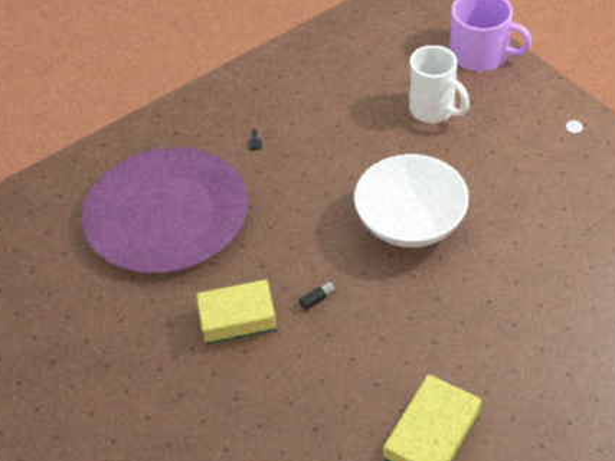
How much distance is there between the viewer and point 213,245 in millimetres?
1426

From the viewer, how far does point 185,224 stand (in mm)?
1464

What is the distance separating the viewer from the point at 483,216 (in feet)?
4.739

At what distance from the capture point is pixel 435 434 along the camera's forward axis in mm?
1208

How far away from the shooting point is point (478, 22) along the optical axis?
5.464ft

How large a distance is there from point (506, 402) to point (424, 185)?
346 millimetres

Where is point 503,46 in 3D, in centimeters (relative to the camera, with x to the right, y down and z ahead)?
(29.9, -28.1, 160.7)

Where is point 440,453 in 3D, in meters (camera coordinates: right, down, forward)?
(0.149, 0.250, 1.193)

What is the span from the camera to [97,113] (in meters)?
2.811

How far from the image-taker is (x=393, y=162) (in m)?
1.455

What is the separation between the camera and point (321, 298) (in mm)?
1367

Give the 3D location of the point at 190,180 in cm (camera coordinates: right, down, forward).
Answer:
(-16.2, -7.0, 151.4)

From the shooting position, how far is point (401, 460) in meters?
1.202
